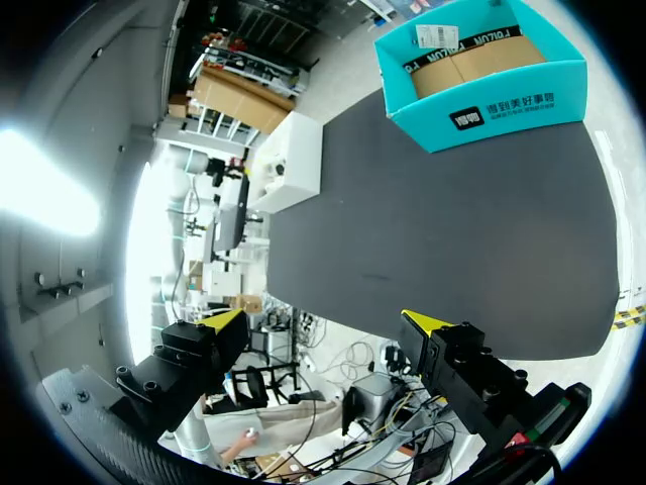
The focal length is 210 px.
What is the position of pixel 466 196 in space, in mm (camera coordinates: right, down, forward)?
(268, -79, 335)

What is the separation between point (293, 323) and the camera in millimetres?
2063

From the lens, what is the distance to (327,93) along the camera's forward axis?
2.351 metres

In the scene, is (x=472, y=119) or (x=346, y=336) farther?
(x=346, y=336)

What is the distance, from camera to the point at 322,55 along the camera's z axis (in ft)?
8.878

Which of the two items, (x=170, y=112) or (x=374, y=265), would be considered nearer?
(x=374, y=265)

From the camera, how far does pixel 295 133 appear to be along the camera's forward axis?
0.679 meters

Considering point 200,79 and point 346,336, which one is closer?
point 346,336

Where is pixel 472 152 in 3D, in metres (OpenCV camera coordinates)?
(0.293, -0.170, 0.323)

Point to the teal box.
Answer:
[485, 86]

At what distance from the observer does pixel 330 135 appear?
2.373ft

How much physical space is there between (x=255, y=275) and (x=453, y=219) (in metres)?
3.316

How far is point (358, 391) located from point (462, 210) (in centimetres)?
109.1

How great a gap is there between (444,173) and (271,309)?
242.4 cm

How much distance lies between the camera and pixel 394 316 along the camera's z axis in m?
0.433

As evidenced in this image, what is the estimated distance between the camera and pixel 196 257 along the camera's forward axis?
13.145 feet

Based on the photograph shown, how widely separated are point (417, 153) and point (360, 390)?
3.770 feet

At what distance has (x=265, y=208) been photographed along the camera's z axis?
0.934 meters
